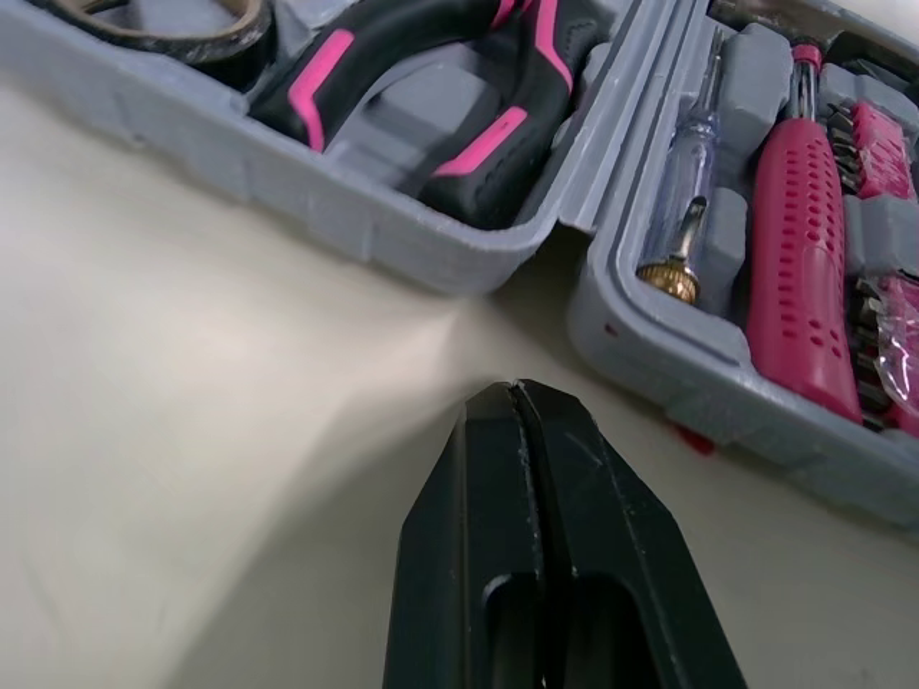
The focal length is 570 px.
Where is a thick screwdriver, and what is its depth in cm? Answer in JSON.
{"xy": [796, 326], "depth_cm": 9.5}
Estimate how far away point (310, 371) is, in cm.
9.3
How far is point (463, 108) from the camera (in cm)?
11.9
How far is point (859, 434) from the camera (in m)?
0.086
